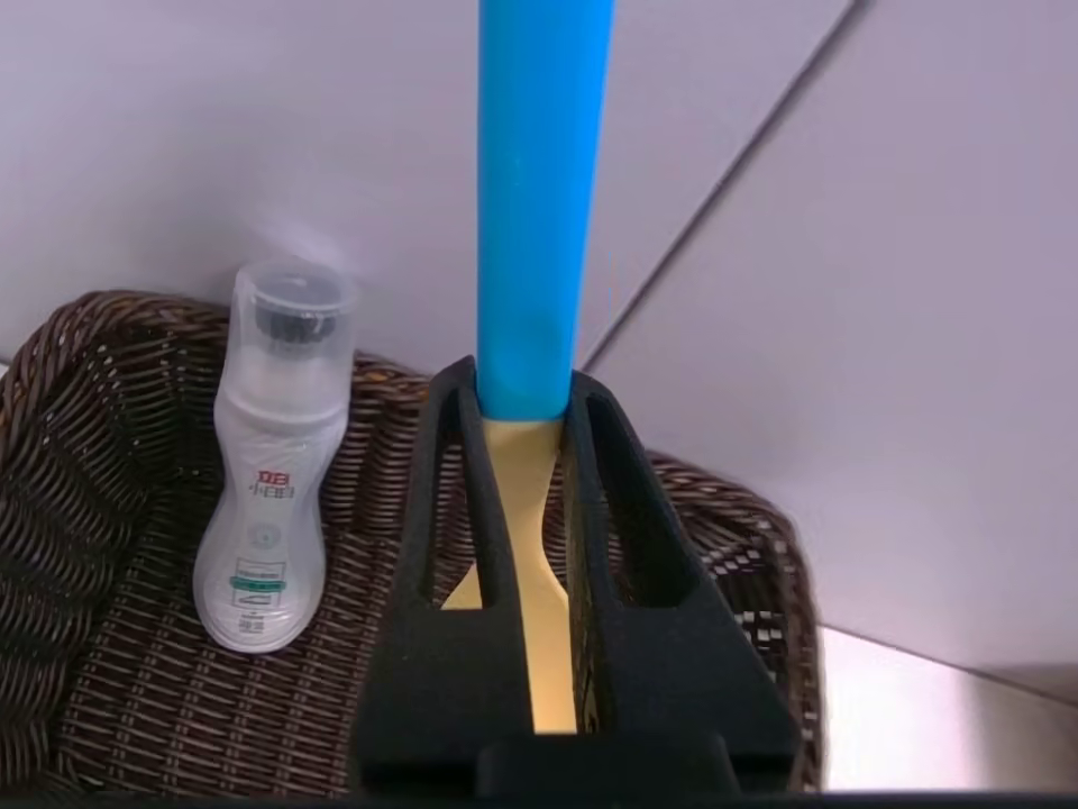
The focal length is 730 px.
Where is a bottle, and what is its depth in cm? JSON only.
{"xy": [282, 397], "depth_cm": 22.7}
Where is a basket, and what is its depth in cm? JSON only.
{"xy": [23, 675], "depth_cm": 26.0}
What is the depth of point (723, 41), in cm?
15.5
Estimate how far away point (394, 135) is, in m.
0.20
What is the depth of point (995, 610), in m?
0.34
